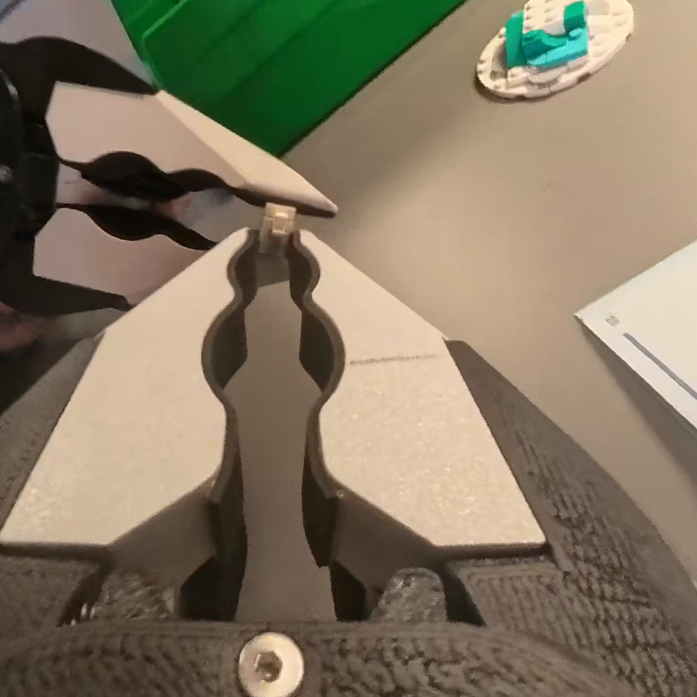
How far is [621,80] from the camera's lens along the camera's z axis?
0.731 ft

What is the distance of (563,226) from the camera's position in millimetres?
202

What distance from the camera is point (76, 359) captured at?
8.8 cm

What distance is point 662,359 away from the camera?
0.527 feet

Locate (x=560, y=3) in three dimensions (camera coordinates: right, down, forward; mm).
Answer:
(90, -152, 238)

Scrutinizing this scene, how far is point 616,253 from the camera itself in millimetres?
187

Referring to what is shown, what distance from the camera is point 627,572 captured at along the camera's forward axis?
0.228 feet

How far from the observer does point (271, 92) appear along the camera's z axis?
28.7cm

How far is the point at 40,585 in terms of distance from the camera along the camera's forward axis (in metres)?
0.060

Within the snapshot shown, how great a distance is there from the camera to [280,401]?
0.222 metres

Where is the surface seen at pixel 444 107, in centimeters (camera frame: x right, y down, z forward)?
(4.5, -12.0, 26.8)

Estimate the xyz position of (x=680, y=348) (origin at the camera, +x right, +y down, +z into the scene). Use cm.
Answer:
(8.5, -0.2, 16.0)
